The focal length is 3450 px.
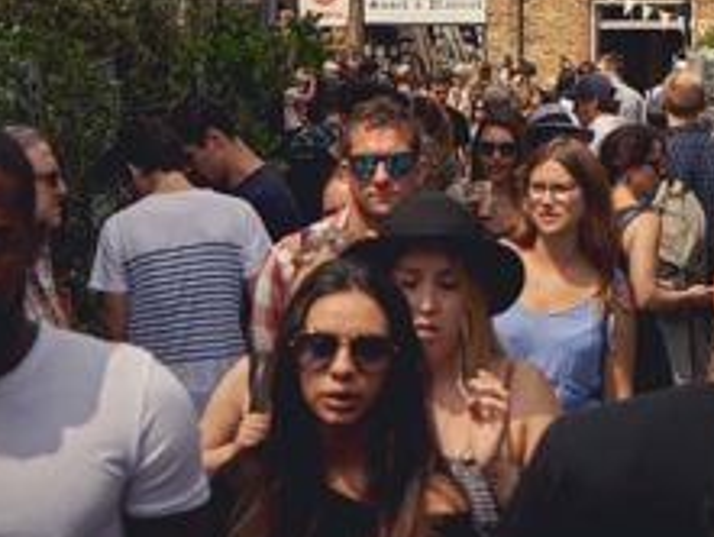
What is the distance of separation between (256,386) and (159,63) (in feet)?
35.0

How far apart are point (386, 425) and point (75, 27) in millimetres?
10179

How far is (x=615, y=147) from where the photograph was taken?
11616 millimetres

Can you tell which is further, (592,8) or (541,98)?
(592,8)

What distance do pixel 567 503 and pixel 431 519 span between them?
23.2 inches

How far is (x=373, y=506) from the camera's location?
5.42m

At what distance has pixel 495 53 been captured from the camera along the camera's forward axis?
58970 mm

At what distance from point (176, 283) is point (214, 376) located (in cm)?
26

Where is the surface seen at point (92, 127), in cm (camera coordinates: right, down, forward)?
(-107, -57, 1415)

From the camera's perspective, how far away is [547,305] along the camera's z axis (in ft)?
26.7

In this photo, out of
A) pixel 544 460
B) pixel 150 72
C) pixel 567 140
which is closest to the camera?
pixel 544 460

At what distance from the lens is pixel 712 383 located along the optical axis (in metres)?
5.09

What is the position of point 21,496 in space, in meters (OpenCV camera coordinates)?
(-0.45, 0.31, 4.71)

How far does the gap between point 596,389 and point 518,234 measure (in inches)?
31.6

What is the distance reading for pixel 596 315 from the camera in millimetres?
8129

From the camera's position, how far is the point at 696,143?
46.8ft

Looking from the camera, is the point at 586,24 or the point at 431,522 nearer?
the point at 431,522

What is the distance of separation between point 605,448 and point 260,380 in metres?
1.33

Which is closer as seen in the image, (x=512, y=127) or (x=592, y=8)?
(x=512, y=127)

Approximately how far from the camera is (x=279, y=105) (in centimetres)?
1937

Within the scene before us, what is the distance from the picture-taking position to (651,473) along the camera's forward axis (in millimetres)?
4905

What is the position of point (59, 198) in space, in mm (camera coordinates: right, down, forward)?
(-659, -154, 7741)

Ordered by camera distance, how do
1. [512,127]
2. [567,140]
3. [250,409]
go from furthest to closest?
[512,127] > [567,140] > [250,409]
